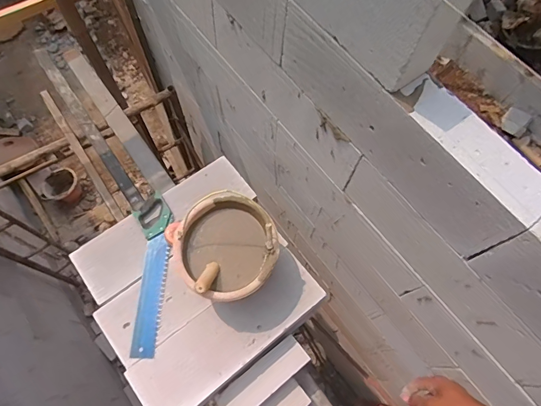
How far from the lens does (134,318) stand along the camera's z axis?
3.942 feet

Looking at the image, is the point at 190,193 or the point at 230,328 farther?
the point at 190,193

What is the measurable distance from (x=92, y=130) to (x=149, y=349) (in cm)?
119.1

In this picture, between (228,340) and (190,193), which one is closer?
(228,340)

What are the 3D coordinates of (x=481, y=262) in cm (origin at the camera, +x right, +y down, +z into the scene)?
(41.7, 11.8, 76.7)

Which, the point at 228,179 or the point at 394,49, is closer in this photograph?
the point at 394,49

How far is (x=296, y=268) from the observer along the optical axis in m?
1.26

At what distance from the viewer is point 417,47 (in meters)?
0.60

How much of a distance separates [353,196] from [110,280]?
31.96 inches

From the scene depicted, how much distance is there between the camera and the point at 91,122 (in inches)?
75.39

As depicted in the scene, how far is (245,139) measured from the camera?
1.60 m

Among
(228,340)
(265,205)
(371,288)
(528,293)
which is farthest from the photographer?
(265,205)

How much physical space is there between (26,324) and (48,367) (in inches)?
11.00

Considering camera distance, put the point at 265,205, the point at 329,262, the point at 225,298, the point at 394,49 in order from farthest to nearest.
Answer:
the point at 265,205
the point at 329,262
the point at 225,298
the point at 394,49

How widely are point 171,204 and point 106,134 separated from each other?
85.6 cm

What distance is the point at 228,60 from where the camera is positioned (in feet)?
4.05

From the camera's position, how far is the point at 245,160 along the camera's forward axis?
1794 millimetres

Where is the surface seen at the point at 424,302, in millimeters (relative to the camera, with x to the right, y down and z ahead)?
(419, 269, 1053)

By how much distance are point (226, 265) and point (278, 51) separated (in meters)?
0.60

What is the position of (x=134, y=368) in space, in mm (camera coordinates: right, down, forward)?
(-395, 480, 1124)

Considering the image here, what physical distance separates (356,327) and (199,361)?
932 mm

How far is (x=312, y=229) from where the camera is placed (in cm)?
153.3

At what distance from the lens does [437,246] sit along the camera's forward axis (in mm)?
858
